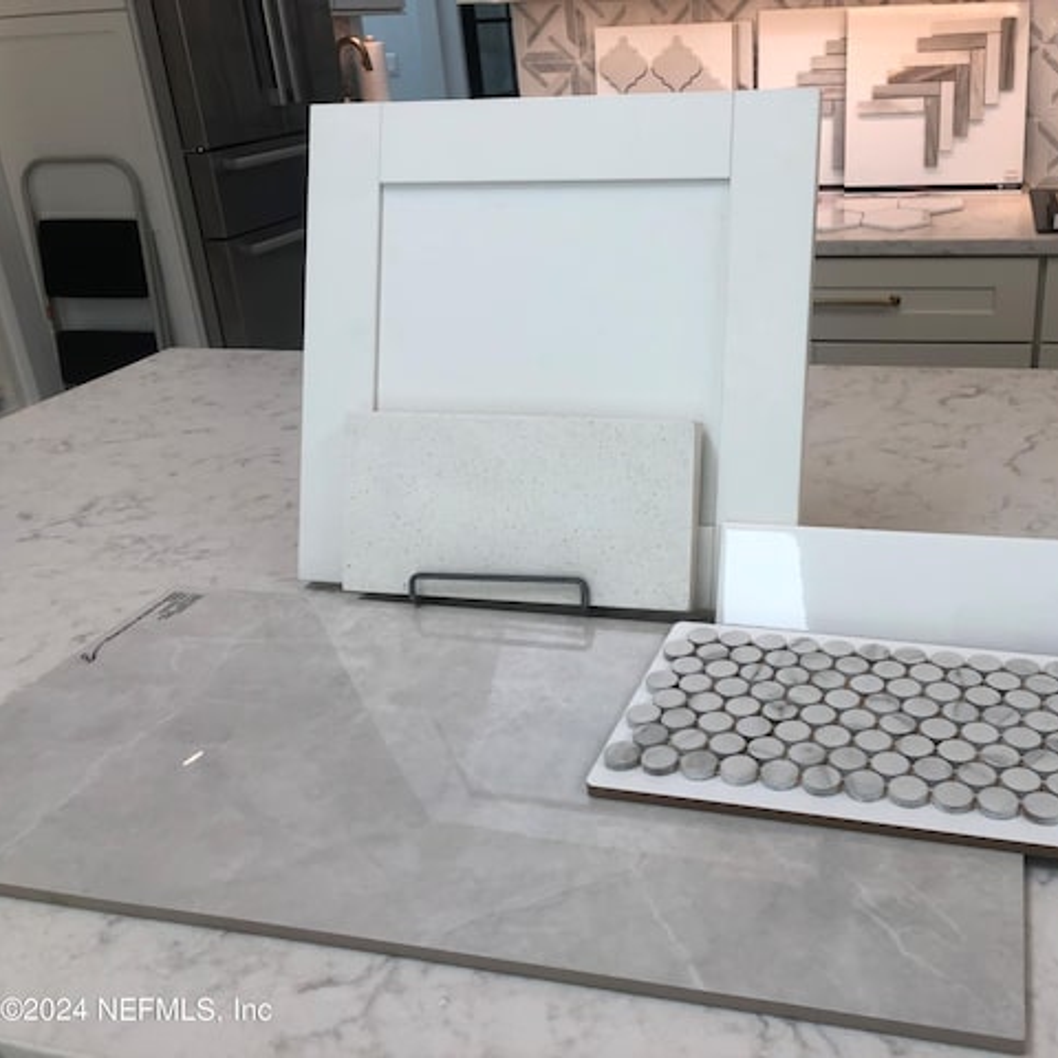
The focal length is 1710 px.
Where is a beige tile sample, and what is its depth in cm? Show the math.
Pixel: (523, 501)
Endpoints: (347, 492), (695, 514)
Size in pixels = sqrt((695 - 347)^2 + (514 - 492)^2) = 349 px
Real size ≈ 22.4 cm
Depth = focal length * real size / size in pixels = 1710 * 22.4 / 349 = 109.8 cm
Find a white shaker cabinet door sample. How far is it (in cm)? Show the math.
Pixel: (563, 276)
Endpoints: (307, 285), (810, 272)
Size in pixels = sqrt((810 - 307)^2 + (285 - 272)^2) = 503 px
Real size ≈ 32.3 cm
Depth = focal length * real size / size in pixels = 1710 * 32.3 / 503 = 109.8 cm
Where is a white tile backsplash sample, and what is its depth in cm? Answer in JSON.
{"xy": [970, 591], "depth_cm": 103.9}
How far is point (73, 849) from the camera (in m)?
0.932
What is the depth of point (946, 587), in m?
1.041
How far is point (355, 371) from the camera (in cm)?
113.2
